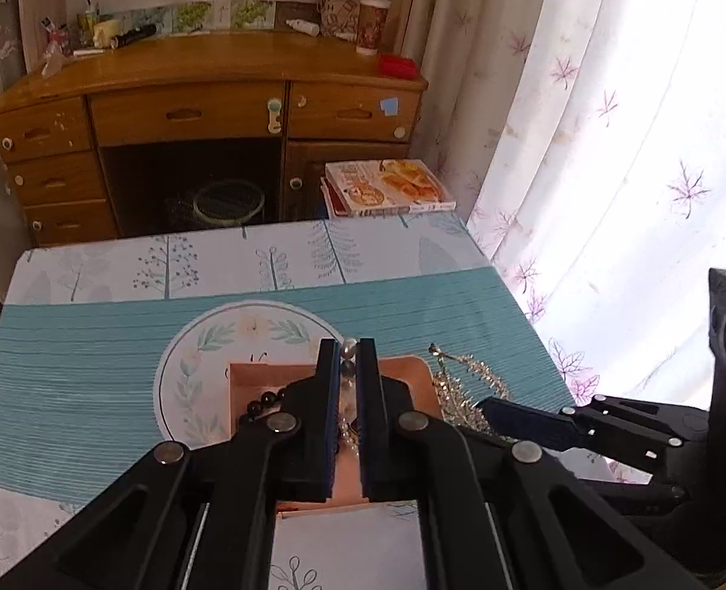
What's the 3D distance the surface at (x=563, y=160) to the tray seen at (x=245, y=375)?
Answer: 52.6 centimeters
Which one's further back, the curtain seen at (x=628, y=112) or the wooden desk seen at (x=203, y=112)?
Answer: the wooden desk
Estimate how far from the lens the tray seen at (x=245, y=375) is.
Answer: 30.7 centimeters
